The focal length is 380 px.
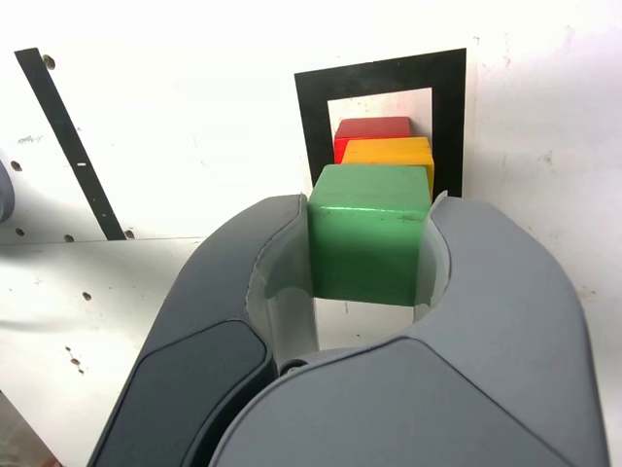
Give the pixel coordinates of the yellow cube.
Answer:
(388, 152)

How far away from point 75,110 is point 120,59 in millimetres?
56

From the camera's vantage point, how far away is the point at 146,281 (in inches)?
13.48

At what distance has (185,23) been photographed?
0.225 metres

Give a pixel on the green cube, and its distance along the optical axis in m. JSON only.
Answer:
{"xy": [369, 244], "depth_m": 0.117}

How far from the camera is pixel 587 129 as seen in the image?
0.694ft

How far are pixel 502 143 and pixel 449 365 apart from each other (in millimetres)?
204

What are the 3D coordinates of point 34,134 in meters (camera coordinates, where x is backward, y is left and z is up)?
(-0.286, 0.208, 0.075)

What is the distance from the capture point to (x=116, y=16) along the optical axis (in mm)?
230

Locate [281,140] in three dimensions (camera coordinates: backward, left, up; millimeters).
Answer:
(-250, 18, 61)

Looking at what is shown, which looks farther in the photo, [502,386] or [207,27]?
[207,27]

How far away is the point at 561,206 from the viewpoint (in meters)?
0.236

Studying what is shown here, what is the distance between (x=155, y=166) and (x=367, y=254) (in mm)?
215

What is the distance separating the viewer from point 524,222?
0.246 meters

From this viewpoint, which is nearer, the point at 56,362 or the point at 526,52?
the point at 526,52

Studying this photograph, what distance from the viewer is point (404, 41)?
0.207m

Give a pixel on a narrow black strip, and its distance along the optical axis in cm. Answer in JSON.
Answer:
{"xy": [68, 136], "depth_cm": 28.1}

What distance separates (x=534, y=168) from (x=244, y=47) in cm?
18.9

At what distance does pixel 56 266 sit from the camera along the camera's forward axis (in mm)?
355

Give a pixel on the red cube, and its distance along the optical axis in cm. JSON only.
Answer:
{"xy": [371, 127], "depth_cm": 21.2}

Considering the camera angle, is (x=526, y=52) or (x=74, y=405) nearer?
(x=526, y=52)
